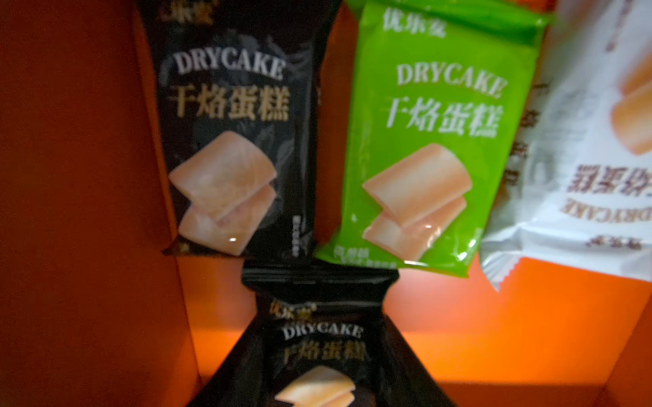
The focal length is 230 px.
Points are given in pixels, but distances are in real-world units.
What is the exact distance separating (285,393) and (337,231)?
48 mm

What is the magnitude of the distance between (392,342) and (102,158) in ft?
0.315

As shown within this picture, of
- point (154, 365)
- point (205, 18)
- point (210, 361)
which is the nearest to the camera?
point (205, 18)

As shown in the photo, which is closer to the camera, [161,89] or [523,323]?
[161,89]

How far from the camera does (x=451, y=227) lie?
0.062m

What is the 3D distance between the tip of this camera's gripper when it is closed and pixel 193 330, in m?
0.055

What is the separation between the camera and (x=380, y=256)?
65 mm

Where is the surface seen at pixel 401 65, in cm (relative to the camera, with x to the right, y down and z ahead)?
(1.8, -2.9, 5.4)

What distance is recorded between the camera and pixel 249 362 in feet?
0.215

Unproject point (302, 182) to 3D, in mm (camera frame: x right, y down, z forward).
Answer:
(-5, -4, 61)

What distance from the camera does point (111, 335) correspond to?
61 mm

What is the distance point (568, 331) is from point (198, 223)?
5.60 inches

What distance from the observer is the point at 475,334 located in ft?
0.308

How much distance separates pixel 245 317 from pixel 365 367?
0.165ft

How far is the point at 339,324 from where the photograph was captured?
0.070 meters

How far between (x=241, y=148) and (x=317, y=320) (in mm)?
52

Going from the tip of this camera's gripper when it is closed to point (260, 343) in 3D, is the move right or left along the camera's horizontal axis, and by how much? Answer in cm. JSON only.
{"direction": "left", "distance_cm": 2.0}

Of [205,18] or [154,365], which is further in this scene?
[154,365]

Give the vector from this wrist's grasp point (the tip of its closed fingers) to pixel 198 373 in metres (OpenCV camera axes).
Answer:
(-0.056, 0.023, 0.007)

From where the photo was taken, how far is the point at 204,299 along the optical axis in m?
0.091

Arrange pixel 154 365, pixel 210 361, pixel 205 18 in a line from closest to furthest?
pixel 205 18, pixel 154 365, pixel 210 361

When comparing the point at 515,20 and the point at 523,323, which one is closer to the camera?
the point at 515,20

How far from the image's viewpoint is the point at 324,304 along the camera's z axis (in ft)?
0.225

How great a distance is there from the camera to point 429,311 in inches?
3.60

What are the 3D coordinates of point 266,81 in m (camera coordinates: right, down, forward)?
(-0.014, -0.026, 0.055)

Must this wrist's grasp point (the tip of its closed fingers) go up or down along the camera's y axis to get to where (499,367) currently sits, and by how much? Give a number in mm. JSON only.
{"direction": "down", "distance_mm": 18}

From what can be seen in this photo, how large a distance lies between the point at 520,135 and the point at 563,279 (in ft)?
0.197
